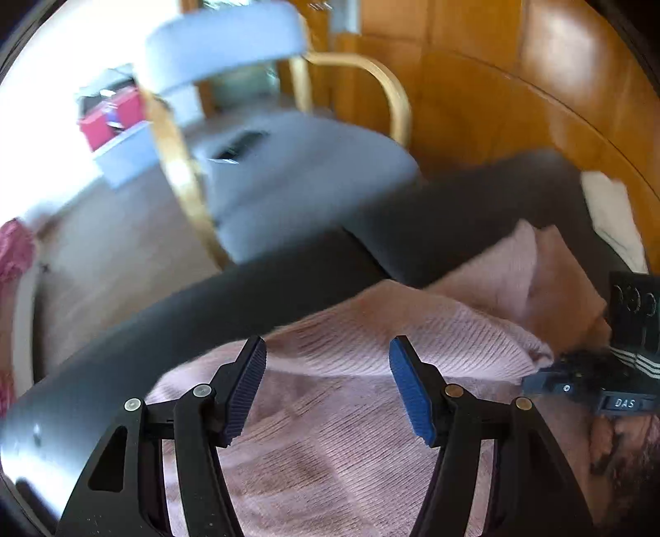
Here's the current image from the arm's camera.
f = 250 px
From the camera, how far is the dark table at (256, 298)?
The depth is 22.0 centimetres.
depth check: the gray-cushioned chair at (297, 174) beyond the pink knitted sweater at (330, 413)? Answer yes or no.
Yes
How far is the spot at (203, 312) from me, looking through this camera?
Roughly 21.2 centimetres from the viewpoint.
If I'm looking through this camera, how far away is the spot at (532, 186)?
Looks like 32.8 centimetres.
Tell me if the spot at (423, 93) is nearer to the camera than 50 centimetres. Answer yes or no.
No
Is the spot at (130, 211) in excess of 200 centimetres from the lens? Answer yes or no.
No
